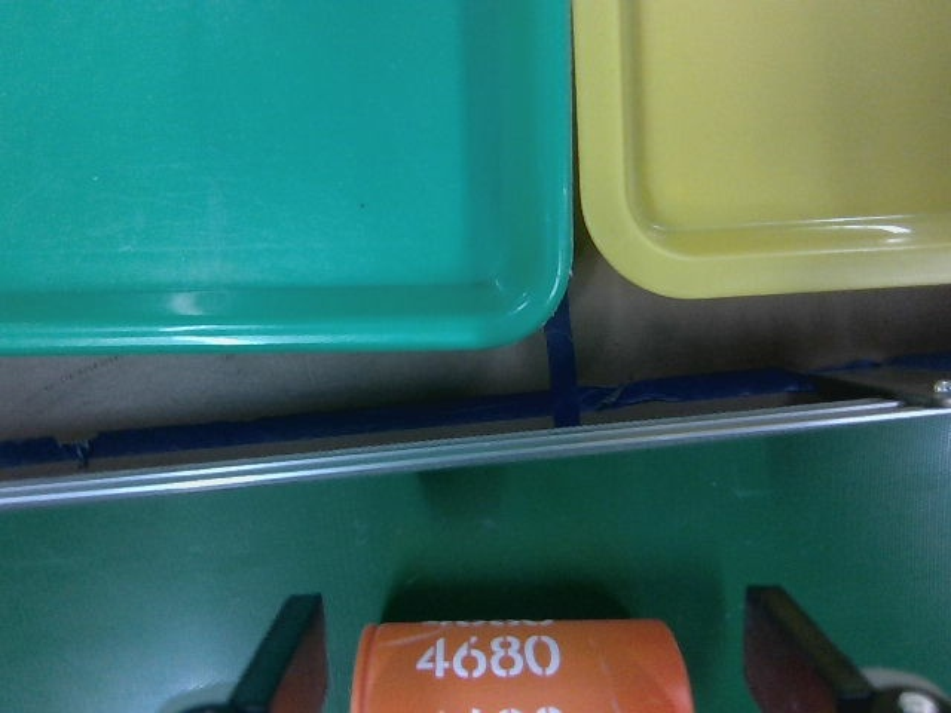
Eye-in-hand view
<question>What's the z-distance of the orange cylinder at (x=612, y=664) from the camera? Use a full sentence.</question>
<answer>The camera sees the orange cylinder at a depth of 16.8cm.</answer>
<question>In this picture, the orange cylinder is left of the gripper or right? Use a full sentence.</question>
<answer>Relative to the end effector, the orange cylinder falls on the right.</answer>
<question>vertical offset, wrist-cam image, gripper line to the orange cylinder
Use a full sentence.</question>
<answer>Viewed through the wrist-mounted camera, the orange cylinder is displaced vertically from the gripper's boresight by 1.8cm down.</answer>
